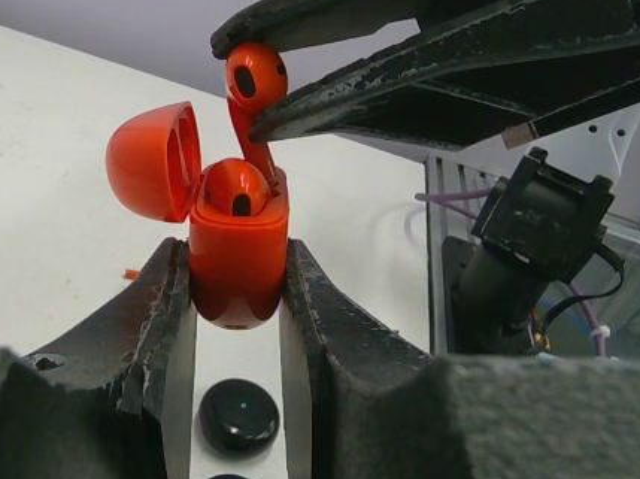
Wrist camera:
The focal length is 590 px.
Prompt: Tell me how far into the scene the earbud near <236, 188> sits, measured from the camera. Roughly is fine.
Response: approximately 12 cm

